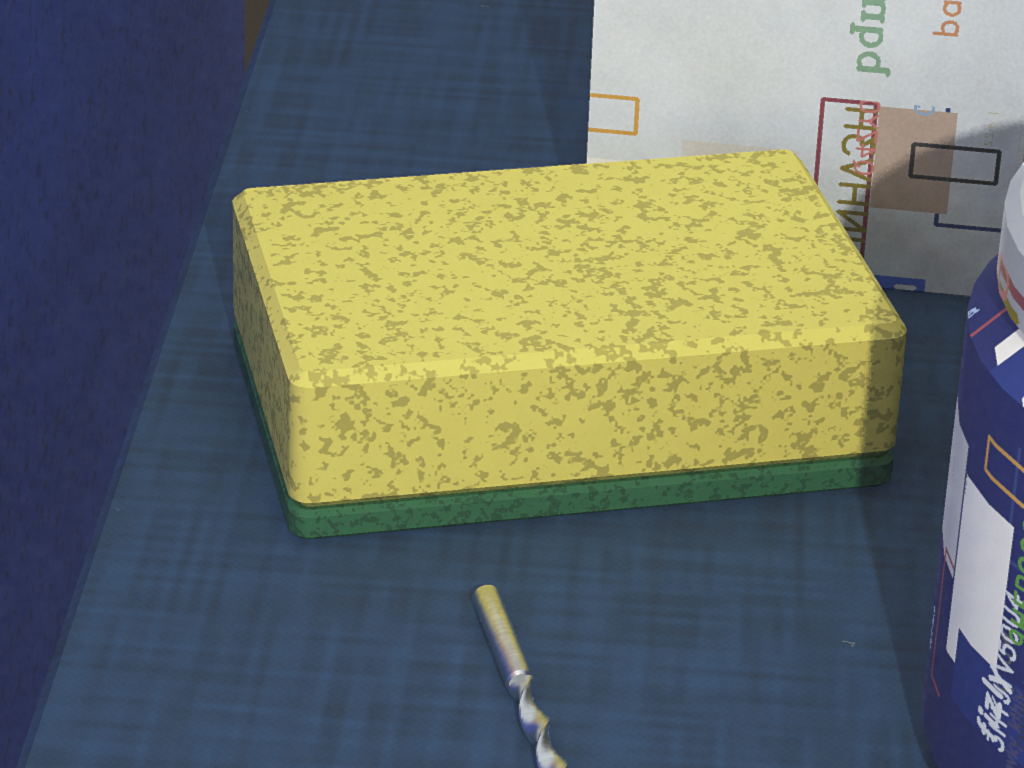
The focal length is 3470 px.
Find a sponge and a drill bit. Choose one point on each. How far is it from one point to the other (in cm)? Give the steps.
Sponge: pixel (560, 342), depth ≈ 59.0 cm
Drill bit: pixel (515, 673), depth ≈ 55.6 cm
Gap across the image ≈ 5.4 cm
Depth gap = 59.0 − 55.6 = 3.4 cm
Distance = √(gap across the image² + depth gap²) = √(5.4² + 3.4²) = 6.4 cm
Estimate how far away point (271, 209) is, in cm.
62.7
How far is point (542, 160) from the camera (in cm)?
71.9
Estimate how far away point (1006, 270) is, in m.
0.498
